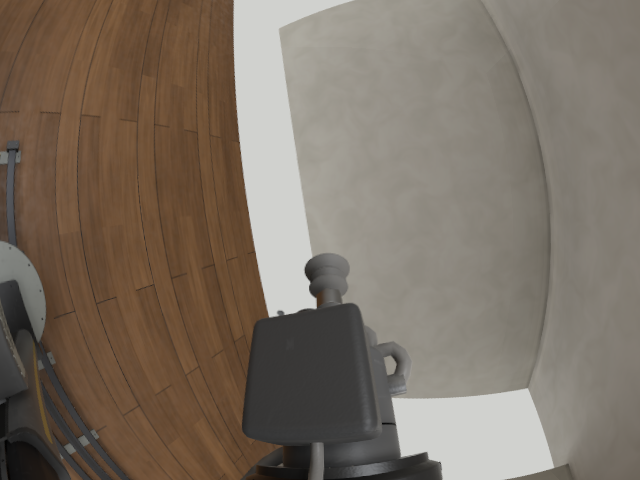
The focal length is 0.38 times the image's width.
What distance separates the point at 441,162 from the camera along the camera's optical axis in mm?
2365

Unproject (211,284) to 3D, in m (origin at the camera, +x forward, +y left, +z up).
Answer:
(1.615, 0.770, -0.316)

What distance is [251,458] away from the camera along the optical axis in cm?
154.5

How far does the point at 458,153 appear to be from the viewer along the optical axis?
2271mm

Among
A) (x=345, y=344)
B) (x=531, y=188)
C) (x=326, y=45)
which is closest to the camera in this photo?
(x=345, y=344)

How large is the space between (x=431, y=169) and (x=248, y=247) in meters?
2.04

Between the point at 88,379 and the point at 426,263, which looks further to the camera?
the point at 426,263

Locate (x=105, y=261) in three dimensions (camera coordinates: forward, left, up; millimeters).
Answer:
(924, 1101, -110)

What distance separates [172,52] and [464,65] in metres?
2.97

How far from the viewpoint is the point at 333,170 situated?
286.3 centimetres

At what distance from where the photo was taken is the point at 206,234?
63.91 inches

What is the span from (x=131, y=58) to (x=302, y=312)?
1.93 metres

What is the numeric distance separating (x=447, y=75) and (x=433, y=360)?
3.51 m

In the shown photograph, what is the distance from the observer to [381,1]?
216.3 cm

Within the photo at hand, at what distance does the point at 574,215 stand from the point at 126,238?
11.351 ft

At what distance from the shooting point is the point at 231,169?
1.91 meters

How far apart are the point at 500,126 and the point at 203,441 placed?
398.7 centimetres

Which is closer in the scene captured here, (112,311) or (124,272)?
(112,311)

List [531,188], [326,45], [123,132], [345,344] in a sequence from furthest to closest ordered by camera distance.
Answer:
1. [326,45]
2. [531,188]
3. [123,132]
4. [345,344]

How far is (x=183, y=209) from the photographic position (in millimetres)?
1449

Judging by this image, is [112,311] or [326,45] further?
[326,45]

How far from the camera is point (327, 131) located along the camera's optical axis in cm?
280.9

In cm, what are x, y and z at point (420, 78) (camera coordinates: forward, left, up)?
(226.0, -116.3, 186.9)
